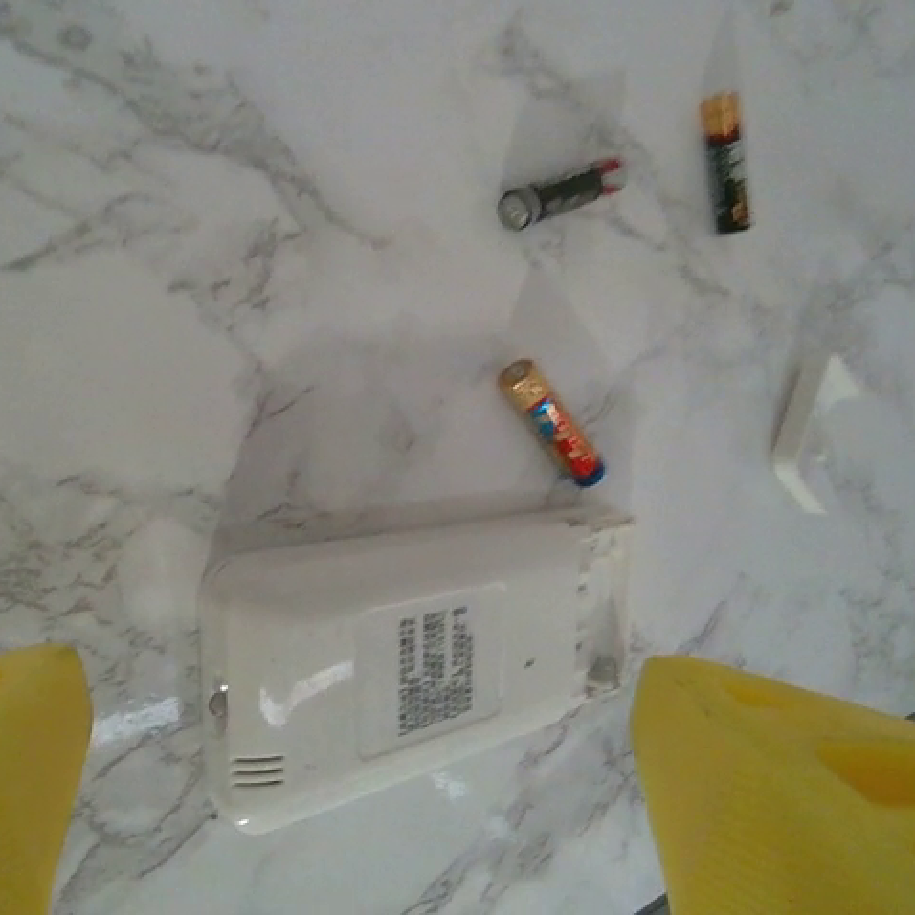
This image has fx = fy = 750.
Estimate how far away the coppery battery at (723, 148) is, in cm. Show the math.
Actual span ≈ 4.2 cm
Edge pixels: (718, 95), (733, 232)
Apparent span = √((733 - 718)² + (232 - 95)²) = 138 px
Distance = focal length × actual span / apparent span = 750 × 4.2 / 138 = 22.8 cm
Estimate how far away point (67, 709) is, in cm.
9.0
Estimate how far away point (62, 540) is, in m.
0.131
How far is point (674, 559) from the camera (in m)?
0.247
